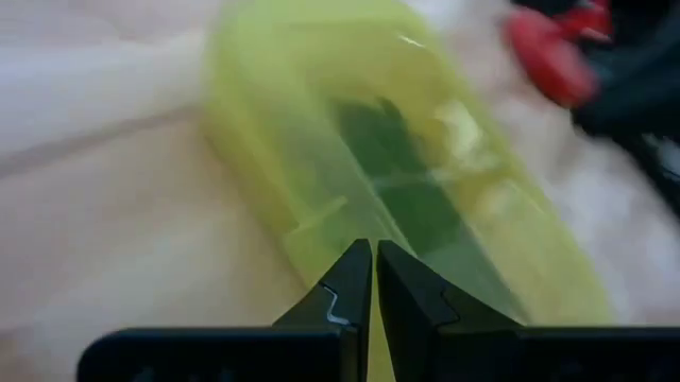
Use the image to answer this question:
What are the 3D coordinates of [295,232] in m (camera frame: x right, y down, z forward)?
(-0.019, 0.016, 0.142)

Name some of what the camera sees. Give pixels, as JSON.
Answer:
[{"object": "box", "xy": [426, 191]}]

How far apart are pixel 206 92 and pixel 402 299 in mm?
128

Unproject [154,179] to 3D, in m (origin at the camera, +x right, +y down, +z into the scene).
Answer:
(-0.070, -0.006, 0.127)

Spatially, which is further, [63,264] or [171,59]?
[171,59]

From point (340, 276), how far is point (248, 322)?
6.8cm

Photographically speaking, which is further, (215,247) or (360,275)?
(215,247)

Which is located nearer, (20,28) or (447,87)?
(20,28)

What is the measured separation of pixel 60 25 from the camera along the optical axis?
13.3 cm

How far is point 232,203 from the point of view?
0.140 metres

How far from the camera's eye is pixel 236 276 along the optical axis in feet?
0.430

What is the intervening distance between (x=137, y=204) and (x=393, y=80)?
0.166m

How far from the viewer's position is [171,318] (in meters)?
0.115

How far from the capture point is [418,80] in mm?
232

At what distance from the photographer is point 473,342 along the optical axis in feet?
0.147

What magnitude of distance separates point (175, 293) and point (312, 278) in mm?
51

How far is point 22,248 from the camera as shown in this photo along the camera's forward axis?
0.335 feet

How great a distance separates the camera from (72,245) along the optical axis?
0.354 ft
